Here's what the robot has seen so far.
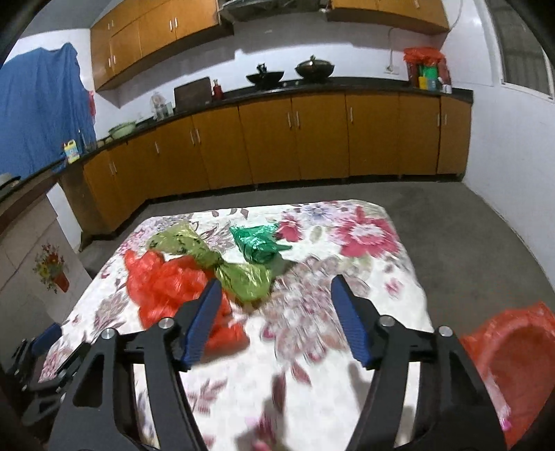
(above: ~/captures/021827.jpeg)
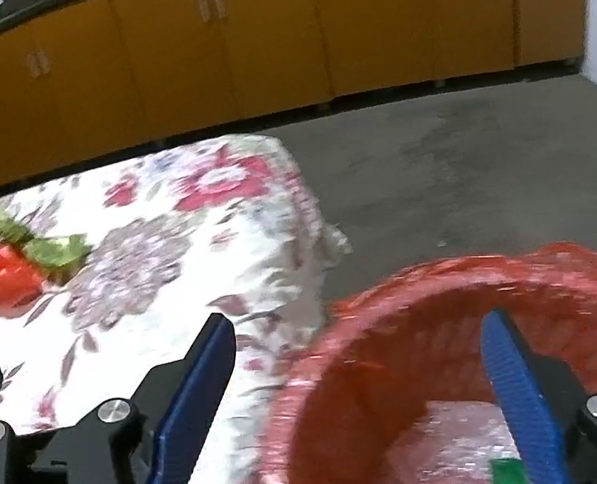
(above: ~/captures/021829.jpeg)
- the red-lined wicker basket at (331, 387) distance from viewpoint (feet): 0.9
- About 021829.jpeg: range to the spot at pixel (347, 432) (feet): 0.9
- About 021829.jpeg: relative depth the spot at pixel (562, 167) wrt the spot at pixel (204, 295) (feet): 2.8
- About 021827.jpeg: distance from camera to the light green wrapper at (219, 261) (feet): 0.9
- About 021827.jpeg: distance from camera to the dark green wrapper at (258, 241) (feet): 0.9
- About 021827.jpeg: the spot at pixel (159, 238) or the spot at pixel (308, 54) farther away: spot at pixel (308, 54)
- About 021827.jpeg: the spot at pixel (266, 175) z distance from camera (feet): 5.3
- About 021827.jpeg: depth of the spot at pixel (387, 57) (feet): 4.3
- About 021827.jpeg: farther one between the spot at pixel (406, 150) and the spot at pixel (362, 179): spot at pixel (362, 179)
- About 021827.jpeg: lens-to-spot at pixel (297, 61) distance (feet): 4.9
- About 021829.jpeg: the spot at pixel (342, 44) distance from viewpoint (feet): 5.2
